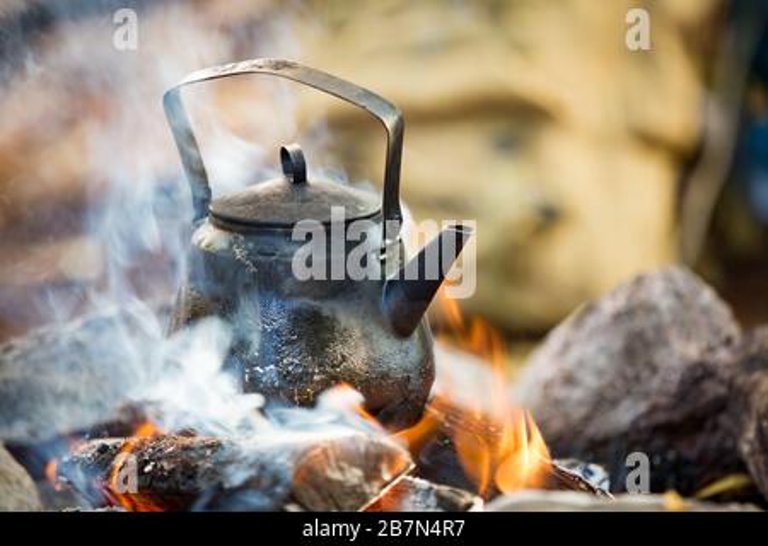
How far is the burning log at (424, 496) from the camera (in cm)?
191.5
